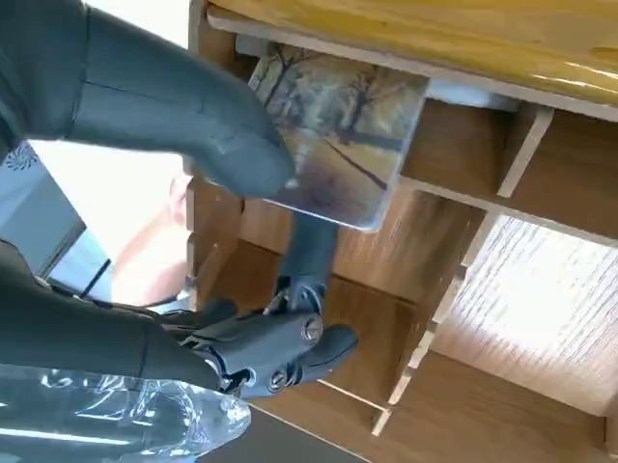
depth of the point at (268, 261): 22 cm
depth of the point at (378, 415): 20 cm
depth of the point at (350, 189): 13 cm
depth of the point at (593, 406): 21 cm
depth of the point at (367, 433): 20 cm
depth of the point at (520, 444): 21 cm
